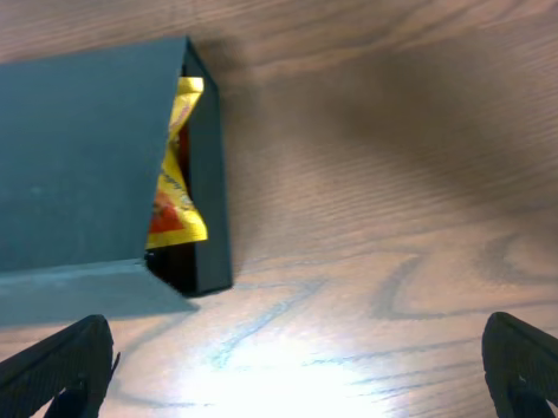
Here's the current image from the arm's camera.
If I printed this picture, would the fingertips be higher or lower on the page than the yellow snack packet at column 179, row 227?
lower
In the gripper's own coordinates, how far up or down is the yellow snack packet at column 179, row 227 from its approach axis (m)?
down by 0.042 meters
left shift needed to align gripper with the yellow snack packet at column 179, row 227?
yes
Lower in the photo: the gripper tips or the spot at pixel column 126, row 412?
the spot at pixel column 126, row 412
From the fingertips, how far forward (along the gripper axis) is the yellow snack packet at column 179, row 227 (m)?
0.140 meters
